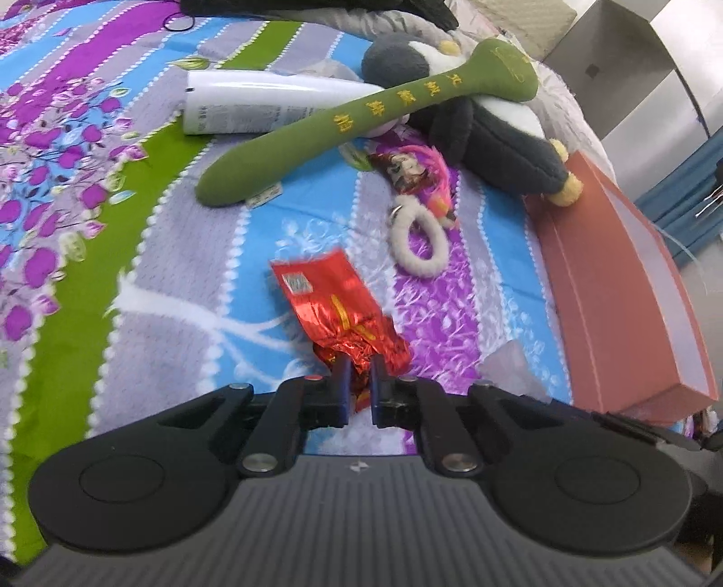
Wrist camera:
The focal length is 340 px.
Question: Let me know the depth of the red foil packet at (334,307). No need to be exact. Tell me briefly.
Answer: Around 188mm.

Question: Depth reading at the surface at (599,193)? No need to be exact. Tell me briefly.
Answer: It's roughly 326mm from the lens.

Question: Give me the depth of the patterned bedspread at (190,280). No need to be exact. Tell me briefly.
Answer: About 180mm from the camera.

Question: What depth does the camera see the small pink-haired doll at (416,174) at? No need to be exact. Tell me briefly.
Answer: Roughly 301mm.

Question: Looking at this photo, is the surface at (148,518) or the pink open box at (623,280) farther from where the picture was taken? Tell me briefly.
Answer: I think the pink open box at (623,280).

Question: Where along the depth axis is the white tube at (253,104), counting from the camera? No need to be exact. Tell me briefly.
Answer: About 245mm.

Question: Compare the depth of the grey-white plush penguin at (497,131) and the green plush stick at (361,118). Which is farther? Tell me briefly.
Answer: It's the grey-white plush penguin.

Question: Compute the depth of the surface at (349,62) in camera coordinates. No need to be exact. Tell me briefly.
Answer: 412mm from the camera.

